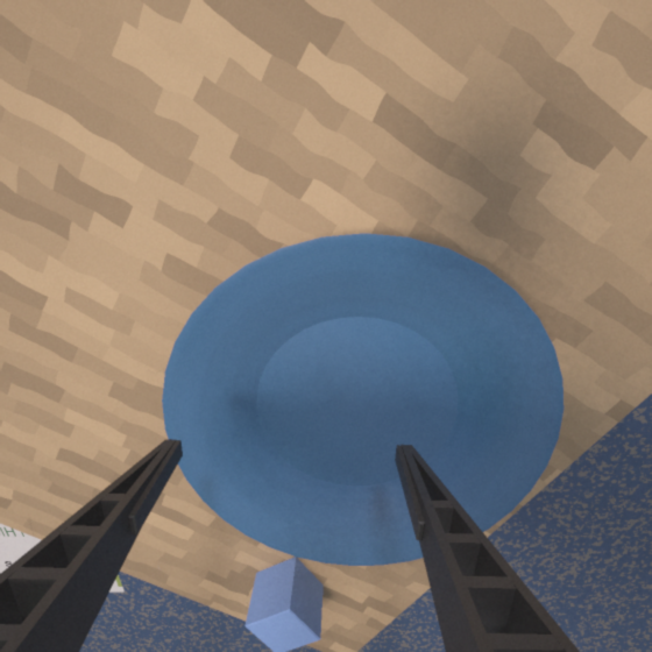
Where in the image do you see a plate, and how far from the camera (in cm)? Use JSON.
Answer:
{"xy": [354, 385], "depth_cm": 15.5}

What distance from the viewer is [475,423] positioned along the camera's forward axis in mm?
155

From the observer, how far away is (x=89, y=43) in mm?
116

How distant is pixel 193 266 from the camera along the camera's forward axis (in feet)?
0.47

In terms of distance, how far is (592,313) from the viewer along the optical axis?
14.3 cm

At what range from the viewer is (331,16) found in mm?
111

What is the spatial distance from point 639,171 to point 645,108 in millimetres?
19

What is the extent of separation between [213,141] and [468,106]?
0.283 feet

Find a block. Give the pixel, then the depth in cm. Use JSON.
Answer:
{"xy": [285, 606], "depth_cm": 18.0}

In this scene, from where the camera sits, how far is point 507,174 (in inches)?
4.92

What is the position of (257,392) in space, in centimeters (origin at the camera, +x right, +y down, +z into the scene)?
(-3.0, 2.9, 15.9)

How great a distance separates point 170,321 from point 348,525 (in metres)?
0.13

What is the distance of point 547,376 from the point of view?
0.435 ft

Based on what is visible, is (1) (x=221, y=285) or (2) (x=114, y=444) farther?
(2) (x=114, y=444)

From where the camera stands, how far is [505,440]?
5.95 inches

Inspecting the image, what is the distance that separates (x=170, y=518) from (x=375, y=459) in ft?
0.39

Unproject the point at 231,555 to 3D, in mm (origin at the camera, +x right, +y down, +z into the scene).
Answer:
(-54, 131, 206)

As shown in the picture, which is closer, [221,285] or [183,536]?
[221,285]

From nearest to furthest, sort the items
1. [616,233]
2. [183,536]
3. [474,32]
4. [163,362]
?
[474,32] → [616,233] → [163,362] → [183,536]
